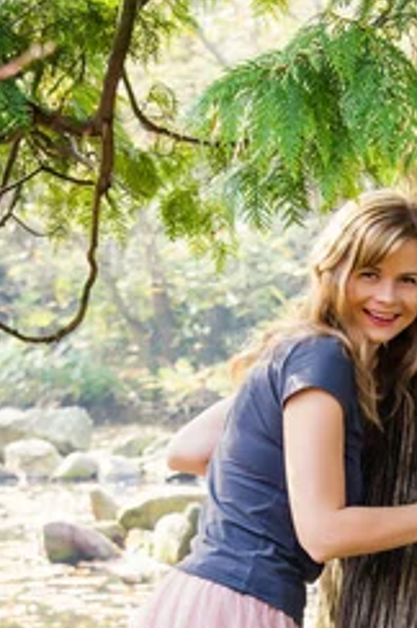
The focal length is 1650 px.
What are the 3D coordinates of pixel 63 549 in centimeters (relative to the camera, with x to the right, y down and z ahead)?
(-121, 196, 1369)

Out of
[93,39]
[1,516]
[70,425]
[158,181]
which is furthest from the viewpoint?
[70,425]

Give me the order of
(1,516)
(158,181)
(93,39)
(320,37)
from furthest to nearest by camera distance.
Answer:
(1,516), (158,181), (93,39), (320,37)

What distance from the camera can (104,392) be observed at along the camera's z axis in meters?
23.4

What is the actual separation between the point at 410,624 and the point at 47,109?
1.51 meters

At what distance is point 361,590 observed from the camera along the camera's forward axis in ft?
10.8

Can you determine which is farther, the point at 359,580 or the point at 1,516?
the point at 1,516

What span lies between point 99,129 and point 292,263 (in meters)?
19.2

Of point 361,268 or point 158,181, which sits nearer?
point 361,268

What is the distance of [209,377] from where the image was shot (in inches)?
879

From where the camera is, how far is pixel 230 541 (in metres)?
3.23

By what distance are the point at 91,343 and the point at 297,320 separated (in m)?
20.9

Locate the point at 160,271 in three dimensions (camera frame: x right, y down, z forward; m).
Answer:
(-0.69, -0.61, 24.40)

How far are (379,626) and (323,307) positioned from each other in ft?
2.11

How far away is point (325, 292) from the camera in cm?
325

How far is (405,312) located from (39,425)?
17478 millimetres

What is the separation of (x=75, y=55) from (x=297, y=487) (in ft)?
4.14

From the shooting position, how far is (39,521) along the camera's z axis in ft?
51.3

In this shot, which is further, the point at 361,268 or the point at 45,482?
the point at 45,482

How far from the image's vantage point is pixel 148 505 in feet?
48.7

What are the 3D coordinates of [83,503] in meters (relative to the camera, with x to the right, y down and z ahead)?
(-1.27, 1.91, 16.69)

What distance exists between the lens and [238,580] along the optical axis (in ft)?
10.5

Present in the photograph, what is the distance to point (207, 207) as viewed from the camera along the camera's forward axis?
4.48 m
